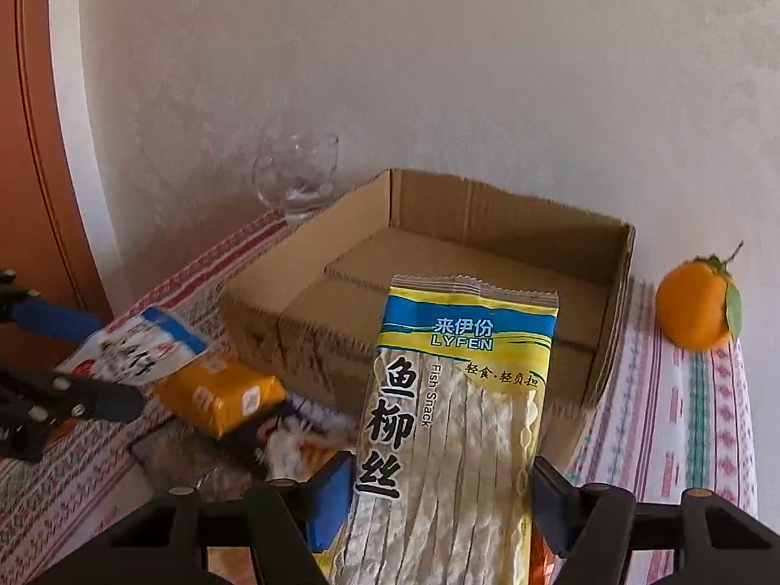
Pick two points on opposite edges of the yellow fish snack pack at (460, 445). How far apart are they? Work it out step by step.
True size ≈ 5.3 cm
Opposite edges: (359, 434), (534, 453)
Apparent size = √((534 - 359)² + (453 - 434)²) = 176 px
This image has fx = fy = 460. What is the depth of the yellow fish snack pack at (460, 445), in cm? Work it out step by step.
Depth = focal length · true size / apparent size = 460 · 5.3 / 176 = 13.9 cm
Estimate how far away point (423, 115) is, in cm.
44.4
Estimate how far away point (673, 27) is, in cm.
29.2
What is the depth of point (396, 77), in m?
0.426
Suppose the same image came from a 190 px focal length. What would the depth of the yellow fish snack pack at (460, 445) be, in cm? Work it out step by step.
Depth = focal length · true size / apparent size = 190 · 5.3 / 176 = 5.7 cm
